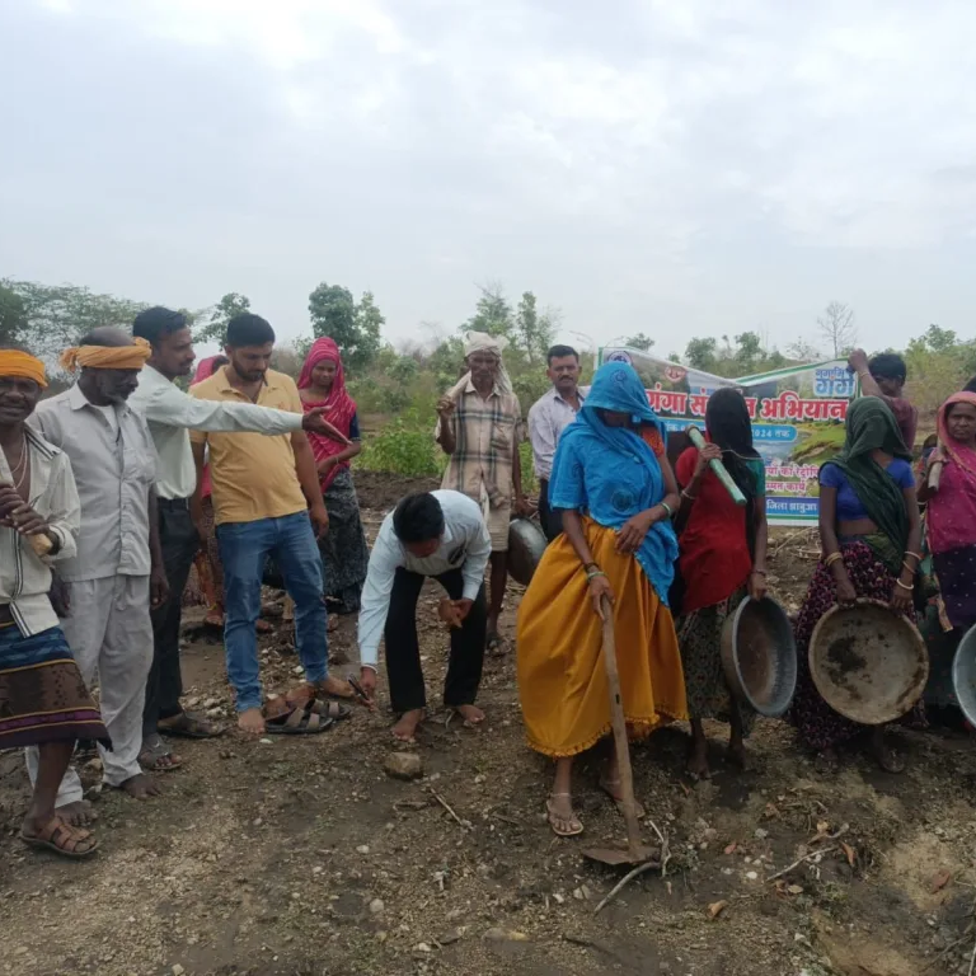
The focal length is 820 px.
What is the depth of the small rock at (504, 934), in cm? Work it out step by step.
Edge pixels: (483, 935), (531, 939)
True size ≈ 15.7 cm
Size in pixels = √((531 − 483)² + (939 − 935)²) = 48 px
Distance from the camera = focal length × true size ÷ size in pixels = 820 × 15.7 ÷ 48 = 268.2 cm
